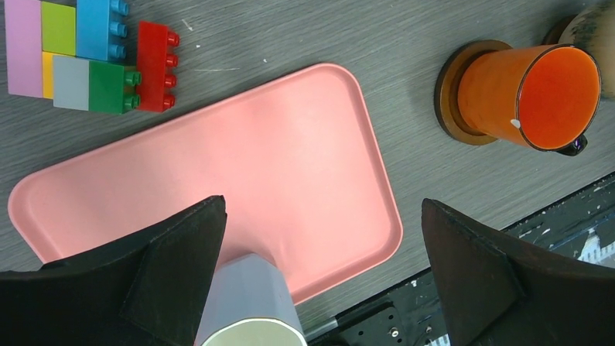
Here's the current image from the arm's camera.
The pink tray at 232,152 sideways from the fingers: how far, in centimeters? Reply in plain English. The sideways correction needed to align the end effector with the pink tray at 232,152 is 8.5 cm left.
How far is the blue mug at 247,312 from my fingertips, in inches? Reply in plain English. Right now, the blue mug at 247,312 is 5.1 in from the gripper tips.
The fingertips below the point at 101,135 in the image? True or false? True.
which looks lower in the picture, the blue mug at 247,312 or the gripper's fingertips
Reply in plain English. In the picture, the blue mug at 247,312 appears lower than the gripper's fingertips.
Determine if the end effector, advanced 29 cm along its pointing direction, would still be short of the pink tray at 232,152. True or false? False
